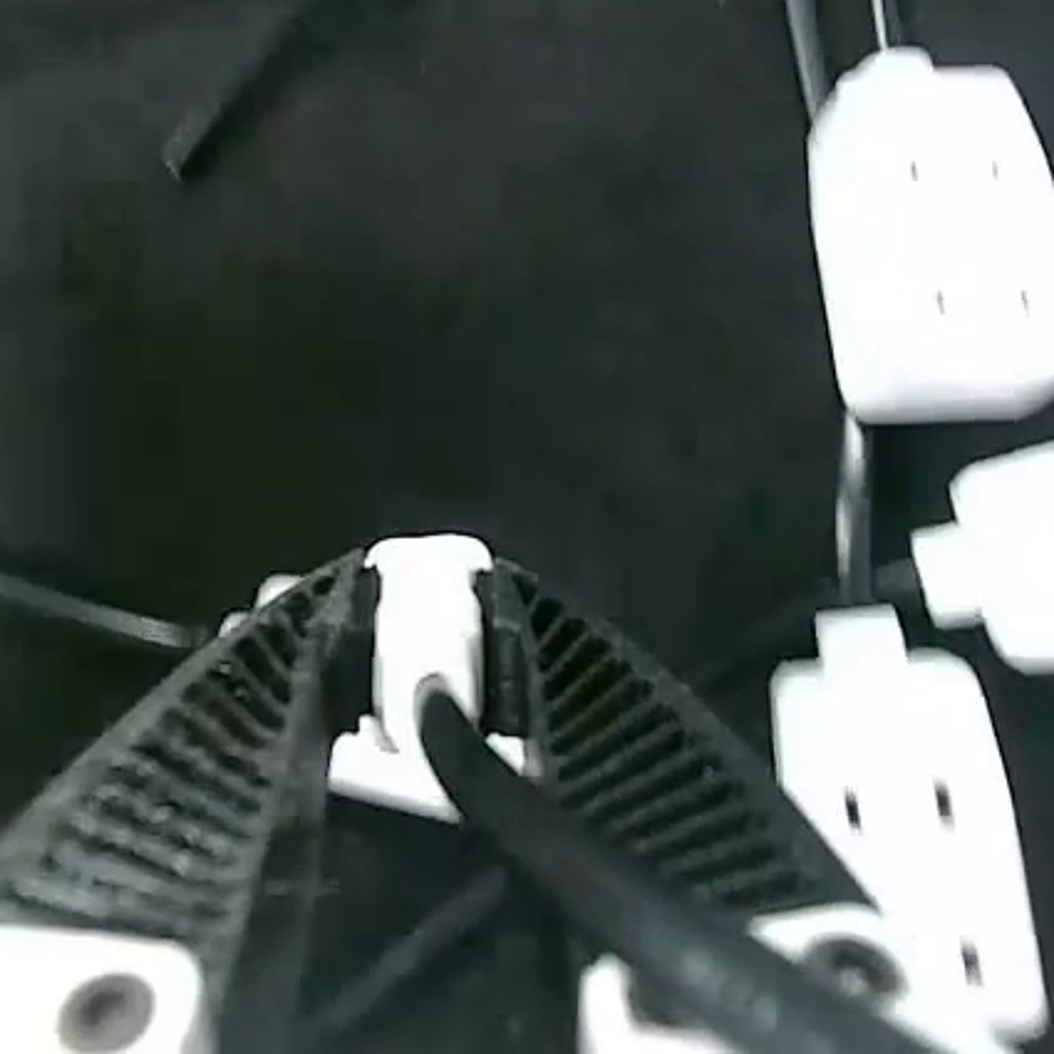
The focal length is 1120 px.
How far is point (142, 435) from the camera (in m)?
0.204
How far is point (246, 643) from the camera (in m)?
0.115
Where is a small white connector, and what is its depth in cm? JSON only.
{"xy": [948, 271], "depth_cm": 15.6}
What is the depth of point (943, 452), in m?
0.174
